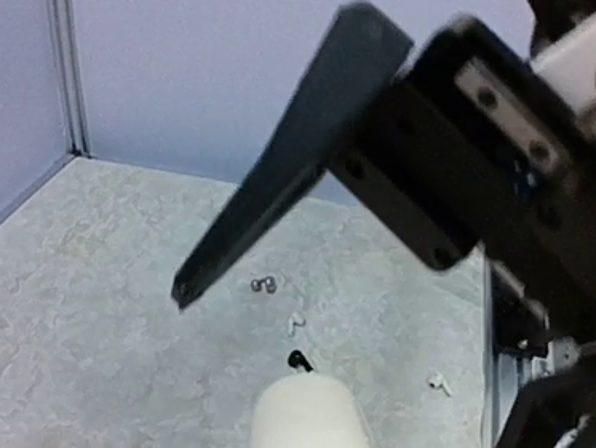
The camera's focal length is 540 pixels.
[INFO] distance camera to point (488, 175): 14.3 centimeters
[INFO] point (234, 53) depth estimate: 81.4 centimeters
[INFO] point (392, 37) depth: 11.9 centimeters
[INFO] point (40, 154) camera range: 87.6 centimeters
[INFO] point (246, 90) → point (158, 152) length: 21.7 centimeters
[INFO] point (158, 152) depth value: 95.4 centimeters
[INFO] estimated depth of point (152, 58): 85.3 centimeters
